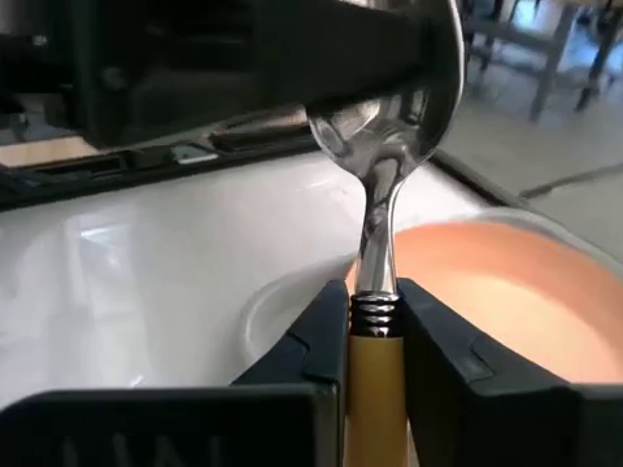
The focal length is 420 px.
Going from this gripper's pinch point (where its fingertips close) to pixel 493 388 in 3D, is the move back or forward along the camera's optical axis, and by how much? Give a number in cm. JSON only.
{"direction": "back", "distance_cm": 5.4}

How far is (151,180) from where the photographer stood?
1.787 ft

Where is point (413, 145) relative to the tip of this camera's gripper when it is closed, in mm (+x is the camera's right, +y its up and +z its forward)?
(7, 39, -7)

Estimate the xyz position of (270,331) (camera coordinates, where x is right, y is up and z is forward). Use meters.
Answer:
(-0.032, -0.079, 0.346)

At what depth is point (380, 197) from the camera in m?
0.10

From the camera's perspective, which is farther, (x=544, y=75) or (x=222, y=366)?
(x=544, y=75)

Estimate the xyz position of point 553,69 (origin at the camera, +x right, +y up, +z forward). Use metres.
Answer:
(1.747, 1.185, 2.893)

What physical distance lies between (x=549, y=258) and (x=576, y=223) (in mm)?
1898

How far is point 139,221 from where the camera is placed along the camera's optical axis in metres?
0.48

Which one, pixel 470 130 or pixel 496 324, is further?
pixel 470 130

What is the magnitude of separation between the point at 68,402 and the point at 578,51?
13.703ft

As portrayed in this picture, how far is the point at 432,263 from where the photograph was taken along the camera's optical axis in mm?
397

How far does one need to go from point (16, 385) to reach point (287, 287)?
20.6cm

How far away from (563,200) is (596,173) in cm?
47.4

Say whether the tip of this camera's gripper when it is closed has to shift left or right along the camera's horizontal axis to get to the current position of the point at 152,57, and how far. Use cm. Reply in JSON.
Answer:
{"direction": "left", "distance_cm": 5.2}

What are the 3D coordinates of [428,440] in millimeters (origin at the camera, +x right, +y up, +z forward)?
(22, -38, 75)

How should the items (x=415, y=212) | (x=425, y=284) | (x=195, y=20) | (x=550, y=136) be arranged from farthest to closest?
(x=550, y=136) > (x=415, y=212) > (x=425, y=284) > (x=195, y=20)

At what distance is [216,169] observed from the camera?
575mm

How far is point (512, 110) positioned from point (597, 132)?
2.040 feet

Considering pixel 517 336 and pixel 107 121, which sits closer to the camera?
pixel 107 121

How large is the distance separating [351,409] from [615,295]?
35.3 centimetres

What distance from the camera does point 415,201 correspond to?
514mm

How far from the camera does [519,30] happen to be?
302.9 centimetres

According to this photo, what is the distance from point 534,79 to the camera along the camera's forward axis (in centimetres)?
337.6

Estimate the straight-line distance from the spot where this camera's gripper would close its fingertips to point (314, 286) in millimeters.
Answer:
270

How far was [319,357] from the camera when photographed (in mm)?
66

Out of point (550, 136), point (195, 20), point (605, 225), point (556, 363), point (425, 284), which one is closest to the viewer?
point (195, 20)
